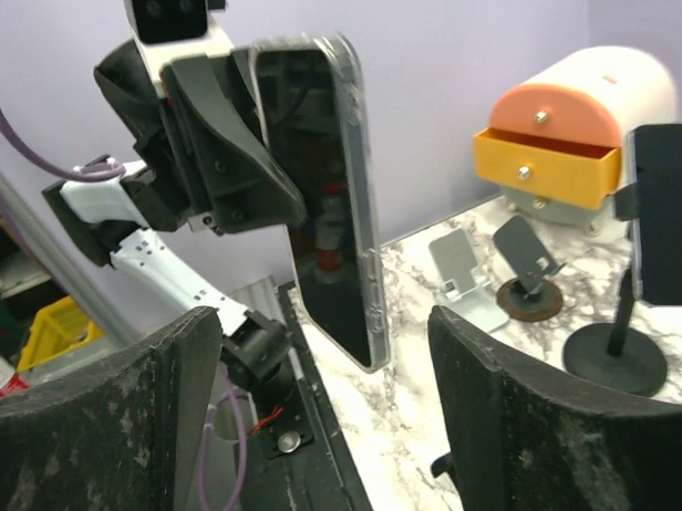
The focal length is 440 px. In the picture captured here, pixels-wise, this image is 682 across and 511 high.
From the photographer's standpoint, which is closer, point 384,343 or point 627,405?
point 627,405

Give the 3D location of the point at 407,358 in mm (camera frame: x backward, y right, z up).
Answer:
(-633, 98, -151)

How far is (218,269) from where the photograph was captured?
2.775 feet

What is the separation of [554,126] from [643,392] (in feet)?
1.269

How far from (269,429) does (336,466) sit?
4.50 inches

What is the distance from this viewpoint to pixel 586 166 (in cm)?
59.8

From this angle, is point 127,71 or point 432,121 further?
point 432,121

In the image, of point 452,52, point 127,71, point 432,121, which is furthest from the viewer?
point 432,121

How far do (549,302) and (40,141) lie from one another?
0.786 meters

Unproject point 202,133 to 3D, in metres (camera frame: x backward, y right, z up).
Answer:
(-0.236, -0.076, 0.067)

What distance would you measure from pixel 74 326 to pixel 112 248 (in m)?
2.160

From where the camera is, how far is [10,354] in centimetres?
215.6

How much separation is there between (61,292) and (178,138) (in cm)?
247.2

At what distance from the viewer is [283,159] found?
0.198 metres

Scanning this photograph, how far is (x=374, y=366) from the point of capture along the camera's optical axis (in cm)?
19.9

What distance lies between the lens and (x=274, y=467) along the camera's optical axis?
1.818ft

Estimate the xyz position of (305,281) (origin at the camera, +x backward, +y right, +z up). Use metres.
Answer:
(-0.226, -0.019, -0.014)

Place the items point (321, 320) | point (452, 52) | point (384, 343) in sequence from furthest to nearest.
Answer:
point (452, 52) > point (321, 320) > point (384, 343)

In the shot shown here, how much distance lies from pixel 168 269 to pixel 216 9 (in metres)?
0.378

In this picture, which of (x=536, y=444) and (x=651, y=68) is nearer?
(x=536, y=444)

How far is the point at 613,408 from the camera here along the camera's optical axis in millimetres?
61

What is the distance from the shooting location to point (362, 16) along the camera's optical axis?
69.5 cm

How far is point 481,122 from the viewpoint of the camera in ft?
2.807
